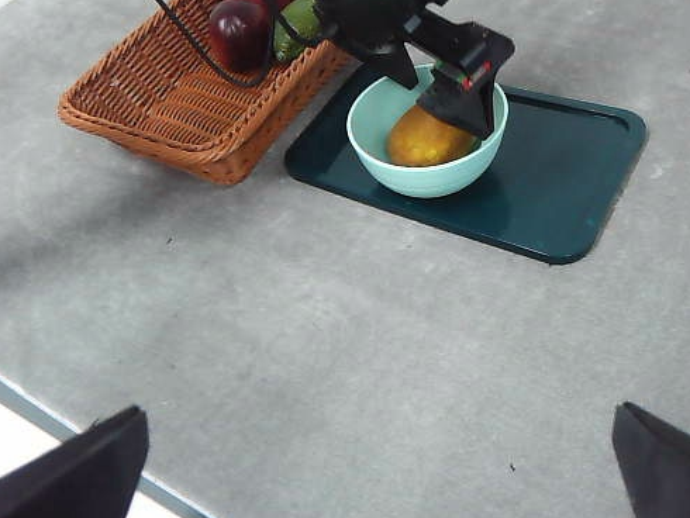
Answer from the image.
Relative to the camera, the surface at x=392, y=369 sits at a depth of 41.1 centimetres.
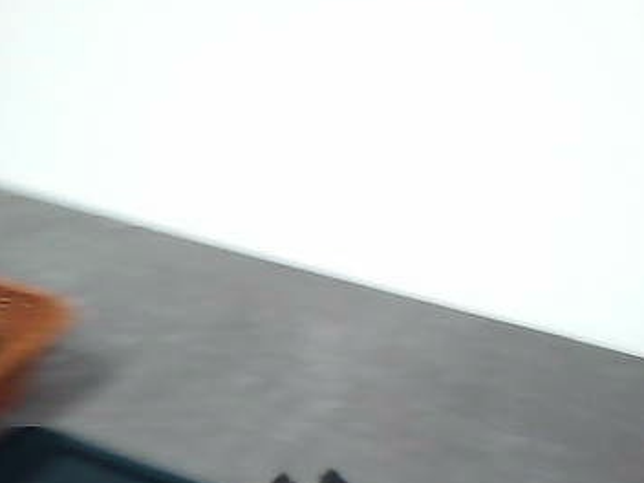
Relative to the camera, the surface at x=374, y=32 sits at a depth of 74.0 centimetres.
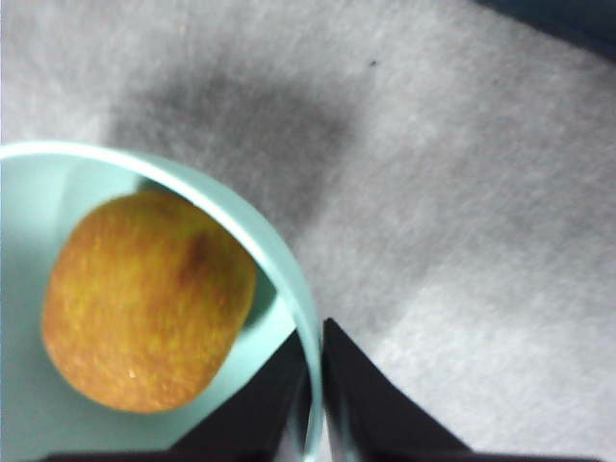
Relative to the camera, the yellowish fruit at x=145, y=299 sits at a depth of 11.1 centimetres.
